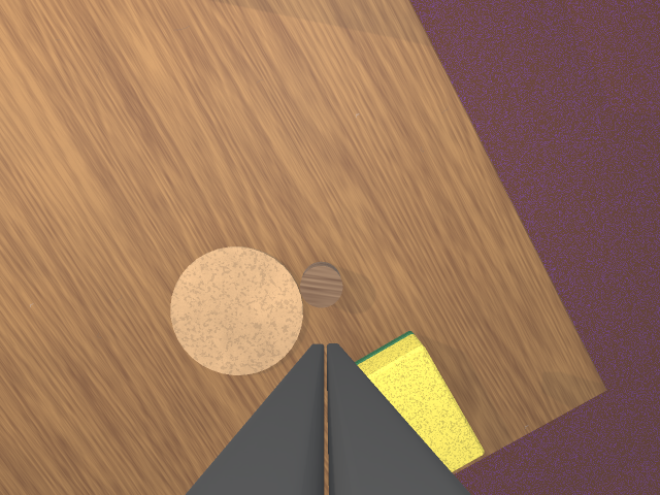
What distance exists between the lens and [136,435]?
0.258m

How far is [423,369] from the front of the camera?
22.5 centimetres

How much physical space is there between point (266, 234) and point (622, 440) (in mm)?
1337

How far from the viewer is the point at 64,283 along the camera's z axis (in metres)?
0.244

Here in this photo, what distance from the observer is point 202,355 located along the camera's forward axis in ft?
0.816

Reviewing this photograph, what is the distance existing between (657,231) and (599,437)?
2.107ft

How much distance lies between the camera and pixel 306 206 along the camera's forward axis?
244mm

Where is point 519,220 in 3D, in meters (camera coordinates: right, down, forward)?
(0.150, -0.022, 0.250)

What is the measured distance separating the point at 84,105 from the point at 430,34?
0.890m

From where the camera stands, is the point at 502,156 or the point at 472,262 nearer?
the point at 472,262

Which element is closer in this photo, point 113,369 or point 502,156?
point 113,369

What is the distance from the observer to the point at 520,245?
0.252 m

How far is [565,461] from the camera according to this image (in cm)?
97.2

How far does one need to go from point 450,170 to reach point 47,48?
0.309m

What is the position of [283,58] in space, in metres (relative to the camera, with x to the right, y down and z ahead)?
(-0.035, -0.140, 0.234)

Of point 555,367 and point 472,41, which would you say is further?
point 472,41

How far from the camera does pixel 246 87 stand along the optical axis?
9.24 inches
